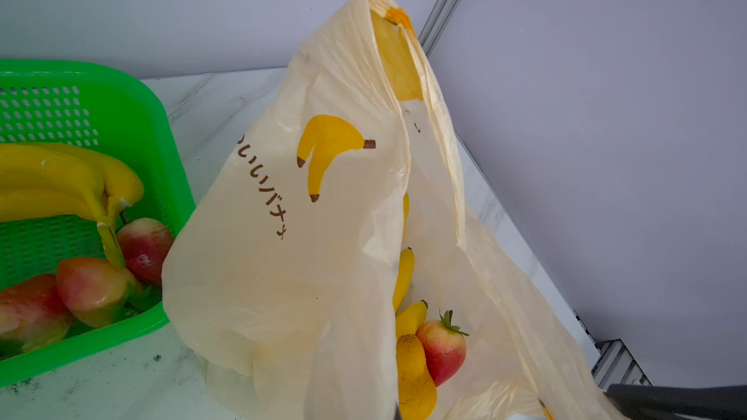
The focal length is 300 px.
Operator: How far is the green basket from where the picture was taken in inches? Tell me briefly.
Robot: Roughly 12.4 in from the viewpoint.
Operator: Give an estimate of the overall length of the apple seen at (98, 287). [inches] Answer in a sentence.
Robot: It's about 2.7 in long.
